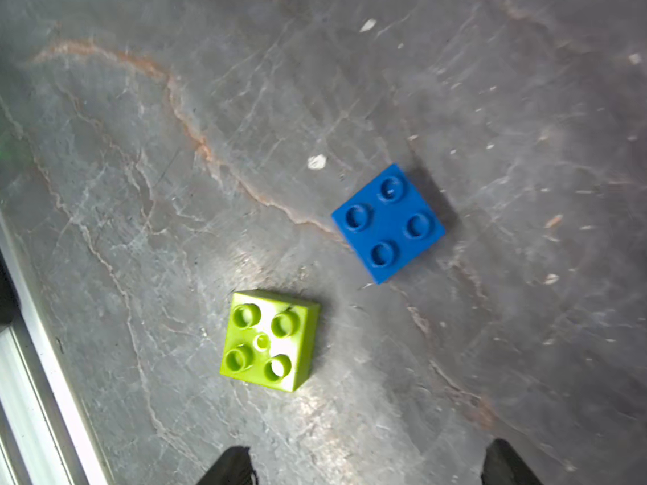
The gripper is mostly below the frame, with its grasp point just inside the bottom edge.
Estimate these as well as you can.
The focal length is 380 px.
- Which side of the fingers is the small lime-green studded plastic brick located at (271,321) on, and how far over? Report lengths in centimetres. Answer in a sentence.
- To be in line with the small lime-green studded plastic brick located at (271,321), the fingertips should slide 3.6 centimeters left.
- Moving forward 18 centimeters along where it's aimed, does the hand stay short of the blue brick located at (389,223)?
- no
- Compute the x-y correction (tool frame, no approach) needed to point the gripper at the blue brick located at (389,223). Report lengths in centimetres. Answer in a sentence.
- To line the gripper up with the blue brick located at (389,223), it should move 0.8 centimeters right and 3.6 centimeters up.
